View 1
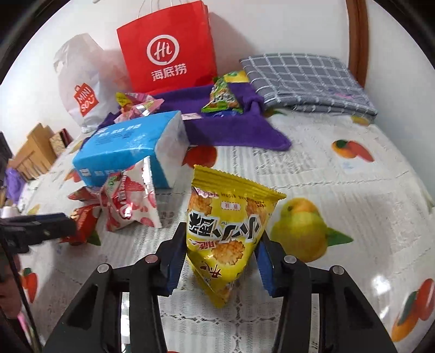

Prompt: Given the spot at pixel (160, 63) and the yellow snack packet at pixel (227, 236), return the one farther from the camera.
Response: The spot at pixel (160, 63).

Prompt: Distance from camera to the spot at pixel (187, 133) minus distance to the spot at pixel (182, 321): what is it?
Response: 135 millimeters.

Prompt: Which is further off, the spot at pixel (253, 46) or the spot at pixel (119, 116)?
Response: The spot at pixel (253, 46).

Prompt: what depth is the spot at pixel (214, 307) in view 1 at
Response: 93 millimeters.

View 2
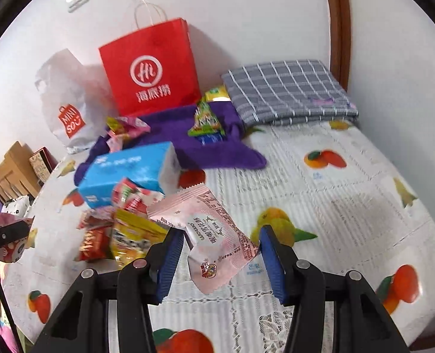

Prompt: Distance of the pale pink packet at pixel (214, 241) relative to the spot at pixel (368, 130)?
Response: 606 millimeters.

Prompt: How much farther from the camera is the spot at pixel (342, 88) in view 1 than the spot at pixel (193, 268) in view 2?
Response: 209 millimeters.

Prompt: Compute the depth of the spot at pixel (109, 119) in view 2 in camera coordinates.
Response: 343 millimeters.

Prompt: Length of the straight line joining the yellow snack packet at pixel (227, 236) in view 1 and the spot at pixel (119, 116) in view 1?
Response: 356 millimeters.

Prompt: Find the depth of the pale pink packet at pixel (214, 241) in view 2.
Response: 95 millimeters.

